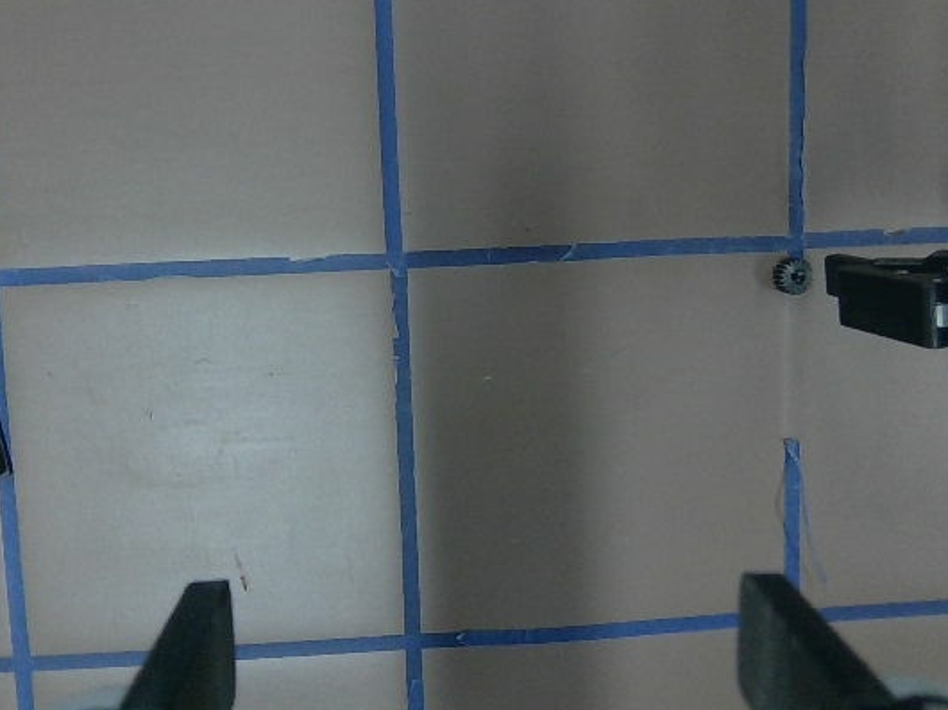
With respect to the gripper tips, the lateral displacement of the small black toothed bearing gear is twenty-one centimetres right.
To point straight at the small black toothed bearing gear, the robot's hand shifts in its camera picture up.
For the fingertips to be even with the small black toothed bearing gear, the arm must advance thirty-four centimetres.
